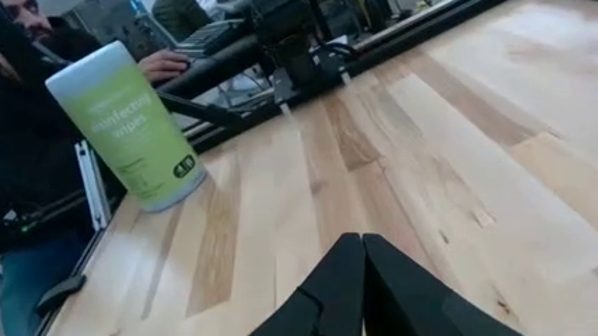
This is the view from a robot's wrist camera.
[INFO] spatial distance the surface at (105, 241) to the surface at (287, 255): 0.35 m
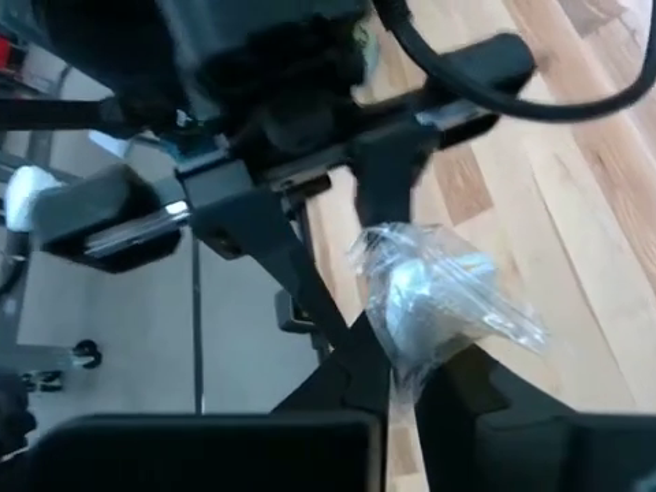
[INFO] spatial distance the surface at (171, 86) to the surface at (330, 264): 0.48 m
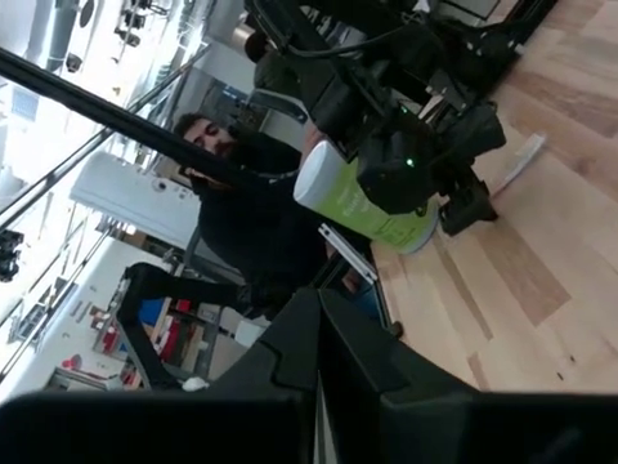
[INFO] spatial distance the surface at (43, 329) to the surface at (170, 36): 3.93 m
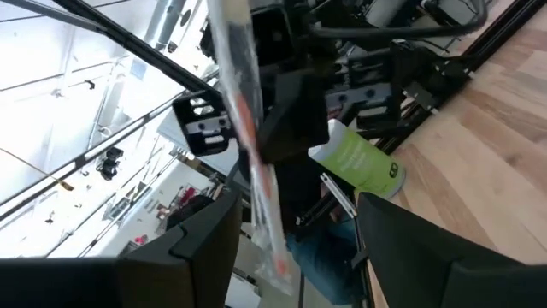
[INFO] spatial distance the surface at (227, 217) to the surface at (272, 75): 0.16 m
